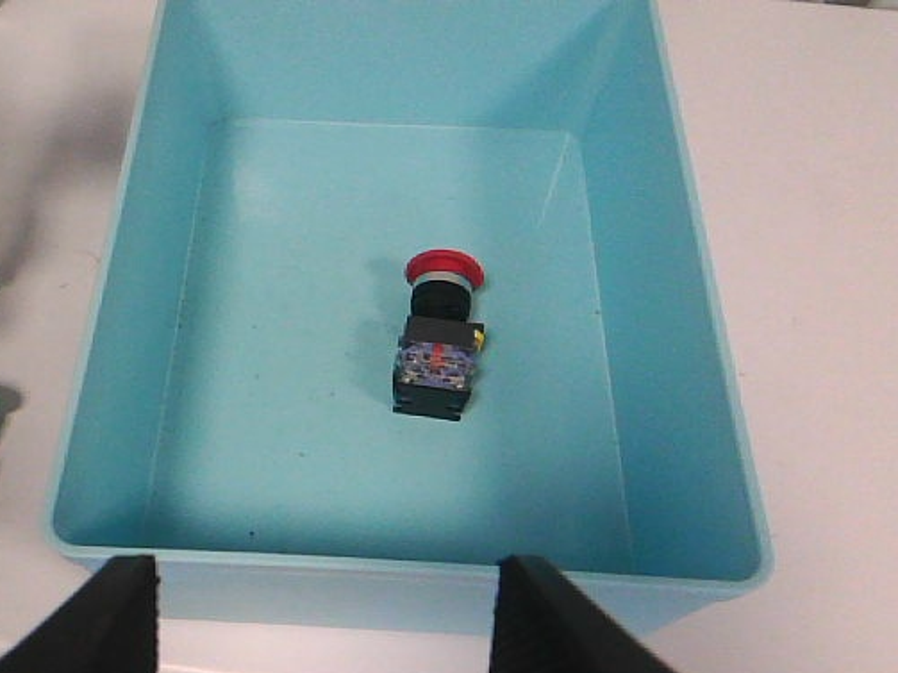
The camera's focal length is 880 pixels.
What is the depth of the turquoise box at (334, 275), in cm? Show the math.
Physical size ≈ 23.1 cm
Endpoints: (107, 264), (712, 294)
Size in pixels = sqrt((712 - 107)^2 + (294 - 264)^2) = 606 px
Distance = focal length * physical size / size in pixels = 880 * 23.1 / 606 = 33.5 cm
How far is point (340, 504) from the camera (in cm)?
39.6
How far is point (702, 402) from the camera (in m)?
0.330
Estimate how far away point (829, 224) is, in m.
0.484
